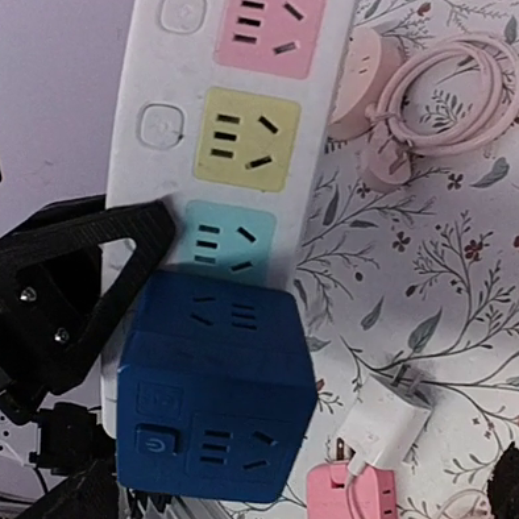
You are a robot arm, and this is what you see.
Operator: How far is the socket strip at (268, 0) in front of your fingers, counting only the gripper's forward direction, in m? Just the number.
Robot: 0.10
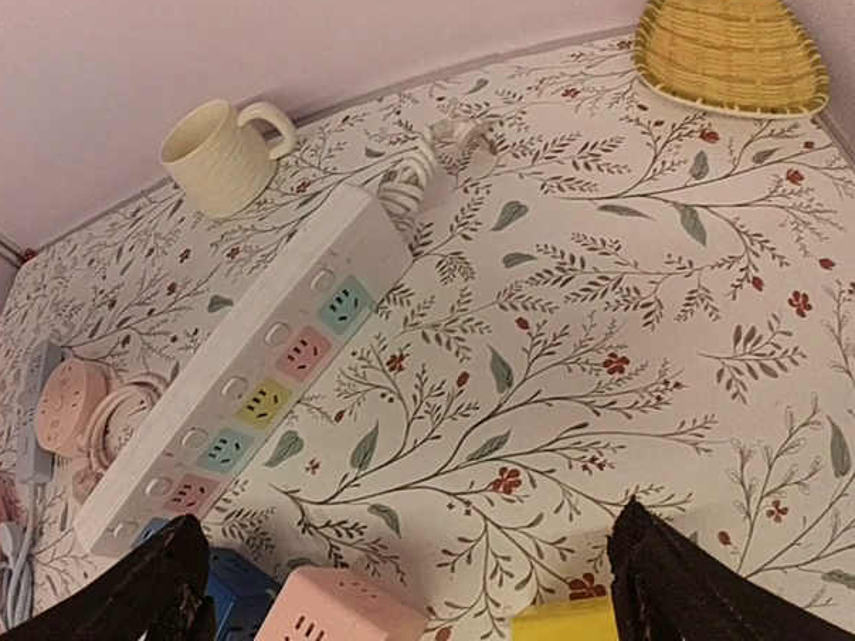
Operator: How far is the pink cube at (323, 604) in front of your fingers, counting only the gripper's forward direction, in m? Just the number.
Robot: 0.05
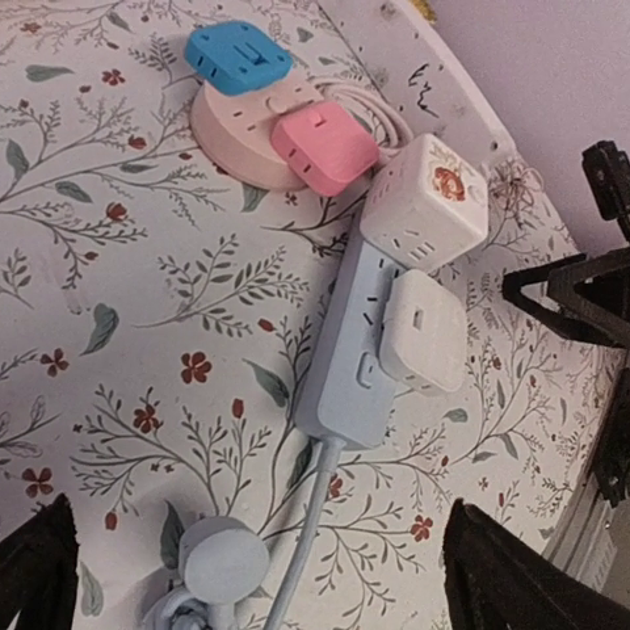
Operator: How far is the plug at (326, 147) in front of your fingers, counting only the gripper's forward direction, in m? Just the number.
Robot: 0.21
